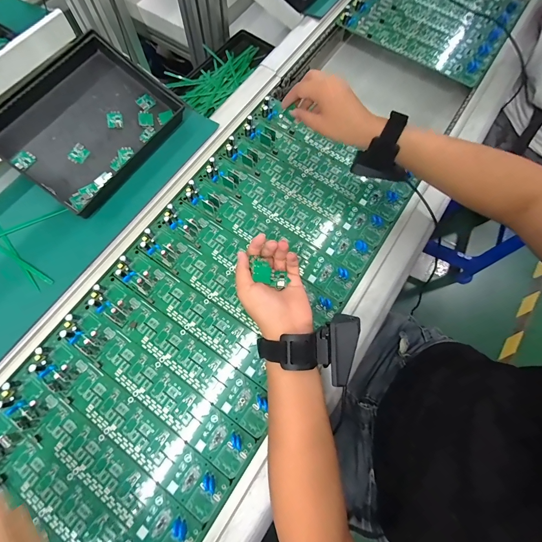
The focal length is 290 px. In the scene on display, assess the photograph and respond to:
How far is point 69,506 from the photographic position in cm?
31.3

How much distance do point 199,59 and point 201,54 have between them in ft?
0.053

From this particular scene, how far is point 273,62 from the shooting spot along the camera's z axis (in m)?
0.491

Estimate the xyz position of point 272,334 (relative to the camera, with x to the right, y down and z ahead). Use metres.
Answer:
(0.001, 0.064, 0.294)

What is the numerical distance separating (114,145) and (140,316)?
26.0cm

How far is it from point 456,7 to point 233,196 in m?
0.607

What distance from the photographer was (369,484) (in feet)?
1.407

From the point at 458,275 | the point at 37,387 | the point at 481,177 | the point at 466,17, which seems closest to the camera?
the point at 481,177

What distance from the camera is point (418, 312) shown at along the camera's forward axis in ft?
4.196

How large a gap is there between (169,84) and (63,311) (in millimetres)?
508

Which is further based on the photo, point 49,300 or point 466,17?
point 466,17

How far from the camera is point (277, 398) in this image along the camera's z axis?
11.50 inches

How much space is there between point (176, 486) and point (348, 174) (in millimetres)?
463

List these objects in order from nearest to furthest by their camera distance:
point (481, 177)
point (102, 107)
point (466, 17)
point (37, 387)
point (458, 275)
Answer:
point (481, 177), point (37, 387), point (102, 107), point (466, 17), point (458, 275)

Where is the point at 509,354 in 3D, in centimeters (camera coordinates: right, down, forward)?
(86.9, 30.2, 110.6)

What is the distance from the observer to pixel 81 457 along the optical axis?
0.326 m

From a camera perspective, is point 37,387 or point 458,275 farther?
point 458,275

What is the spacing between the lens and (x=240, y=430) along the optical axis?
1.120ft

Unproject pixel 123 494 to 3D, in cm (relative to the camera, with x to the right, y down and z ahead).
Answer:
(-16.2, 24.4, 31.8)

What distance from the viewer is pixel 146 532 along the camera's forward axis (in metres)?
0.311

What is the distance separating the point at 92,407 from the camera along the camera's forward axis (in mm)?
340

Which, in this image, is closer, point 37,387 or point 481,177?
point 481,177

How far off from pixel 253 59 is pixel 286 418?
712mm
